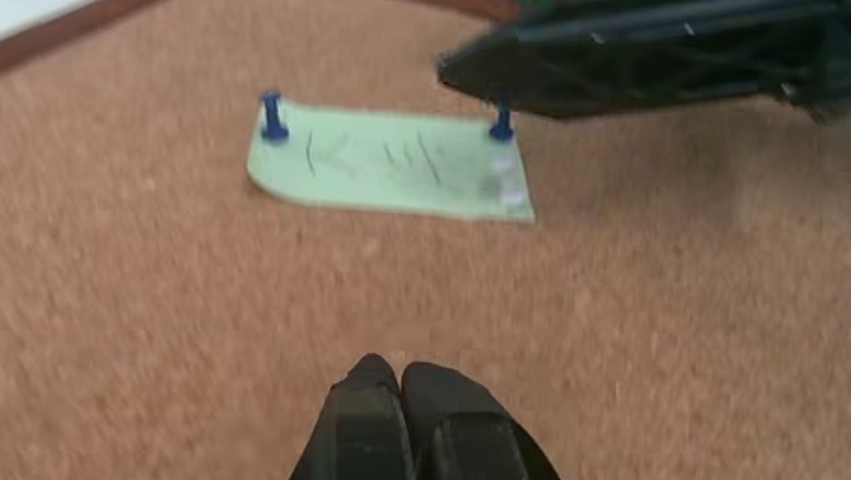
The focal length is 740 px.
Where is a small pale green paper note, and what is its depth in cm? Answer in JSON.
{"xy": [342, 157], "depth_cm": 19.6}
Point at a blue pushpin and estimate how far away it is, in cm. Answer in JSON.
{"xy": [275, 133], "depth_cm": 20.1}
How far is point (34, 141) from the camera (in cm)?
19.6
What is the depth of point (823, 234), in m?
0.183
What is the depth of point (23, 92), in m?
0.216
